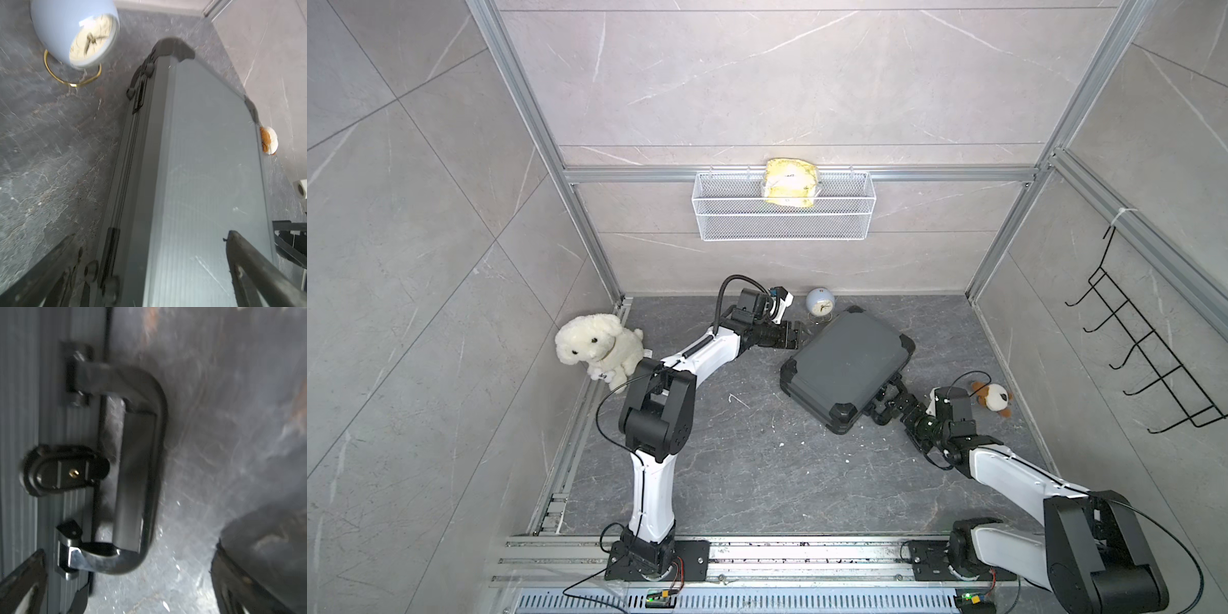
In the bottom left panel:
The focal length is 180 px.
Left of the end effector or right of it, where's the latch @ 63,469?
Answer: left
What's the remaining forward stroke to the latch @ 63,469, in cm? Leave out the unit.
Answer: 3.9
